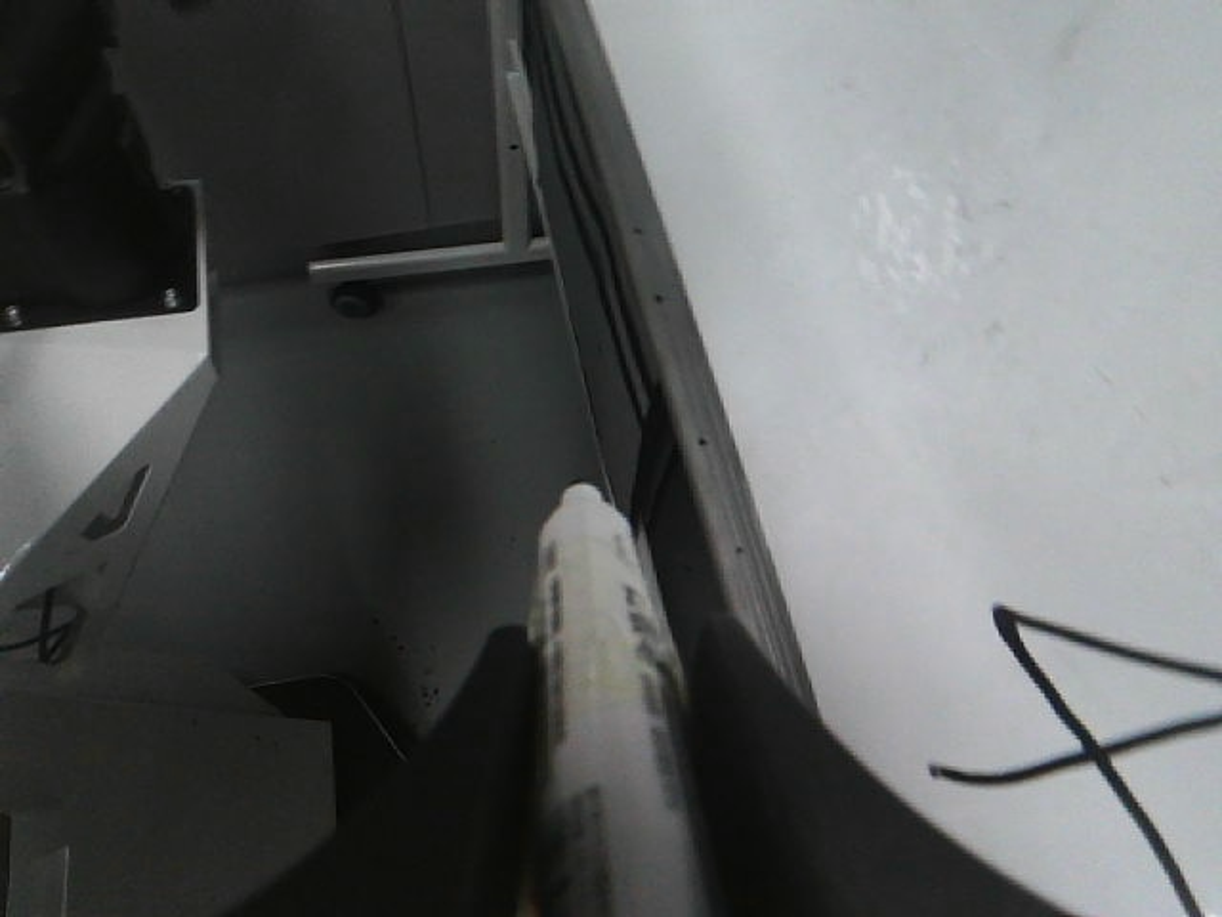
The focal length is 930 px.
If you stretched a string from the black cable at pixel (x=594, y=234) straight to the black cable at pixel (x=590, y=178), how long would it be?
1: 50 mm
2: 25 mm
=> 2
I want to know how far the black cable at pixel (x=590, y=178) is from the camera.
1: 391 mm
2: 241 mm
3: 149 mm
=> 1
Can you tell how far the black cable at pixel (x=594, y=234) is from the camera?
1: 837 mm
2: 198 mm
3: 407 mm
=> 3
